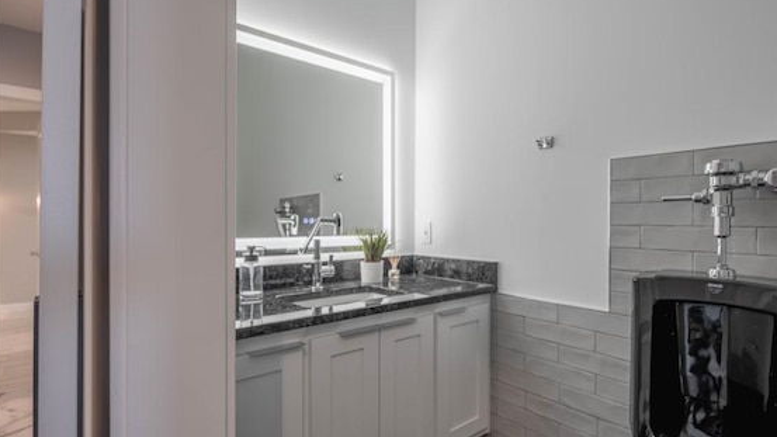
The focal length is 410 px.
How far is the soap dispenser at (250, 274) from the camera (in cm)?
158.5
